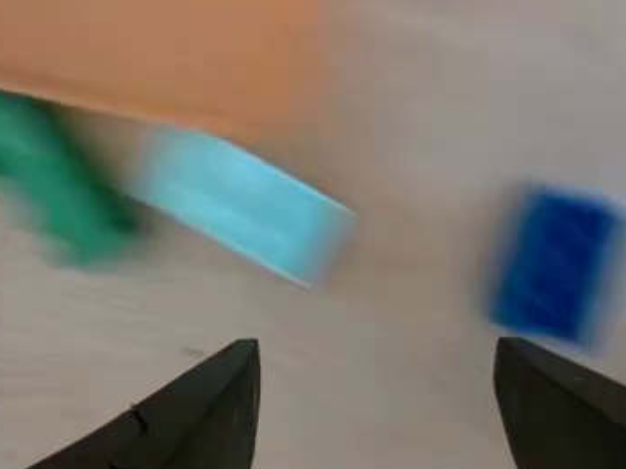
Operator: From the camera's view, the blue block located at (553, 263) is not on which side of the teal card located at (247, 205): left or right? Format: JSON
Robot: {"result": "left"}
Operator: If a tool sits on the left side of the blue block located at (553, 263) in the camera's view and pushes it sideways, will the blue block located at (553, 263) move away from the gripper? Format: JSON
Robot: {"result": "yes"}
